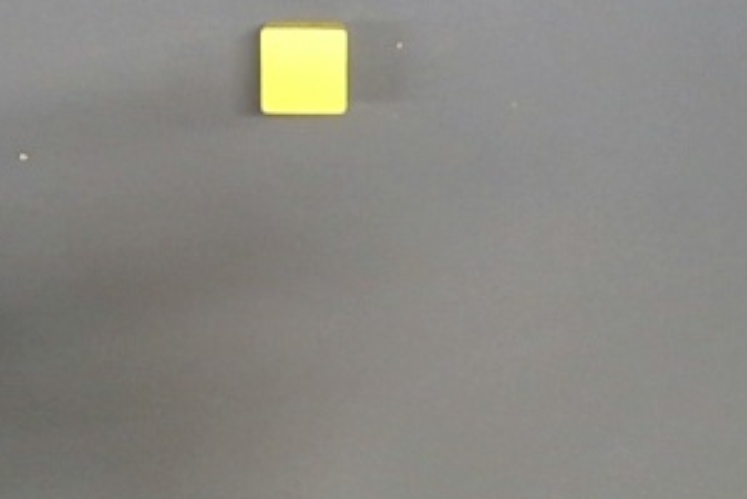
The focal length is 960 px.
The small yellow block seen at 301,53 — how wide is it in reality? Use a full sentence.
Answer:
Measured across, the small yellow block seen at 301,53 comes to 4.8 cm.
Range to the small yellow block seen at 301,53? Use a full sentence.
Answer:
In this image, the depth of the small yellow block seen at 301,53 is roughly 54.8 cm.
